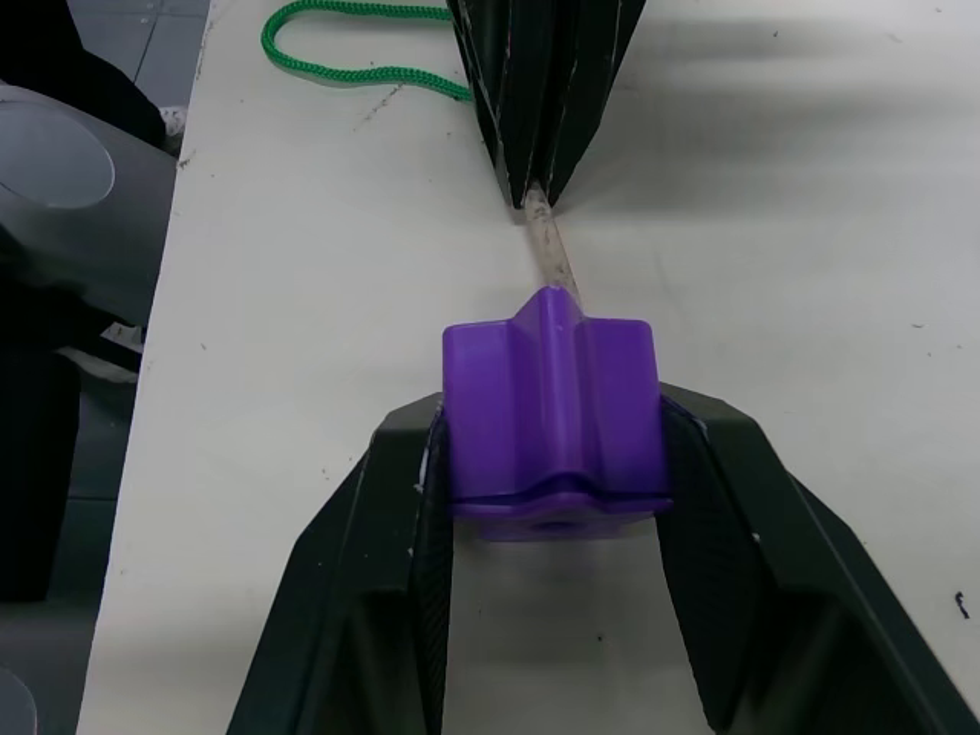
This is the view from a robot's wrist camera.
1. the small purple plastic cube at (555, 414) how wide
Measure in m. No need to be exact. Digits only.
0.03
